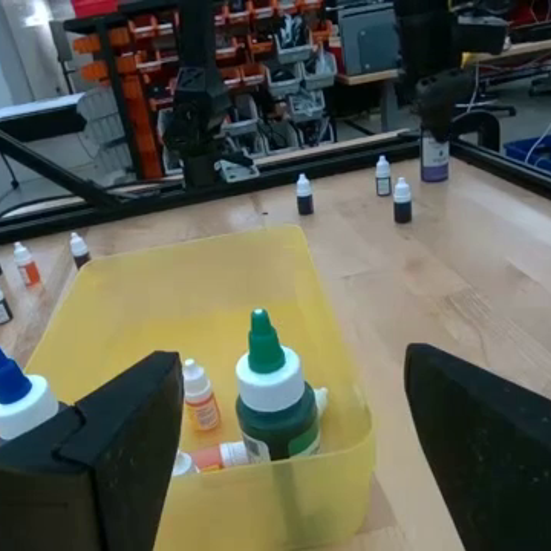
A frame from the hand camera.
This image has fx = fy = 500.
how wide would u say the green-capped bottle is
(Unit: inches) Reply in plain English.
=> Maybe 1.0 in.
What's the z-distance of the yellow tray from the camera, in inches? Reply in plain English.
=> 17.1 in, roughly.
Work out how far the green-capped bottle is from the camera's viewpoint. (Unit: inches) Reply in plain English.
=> It's 7.7 in away.
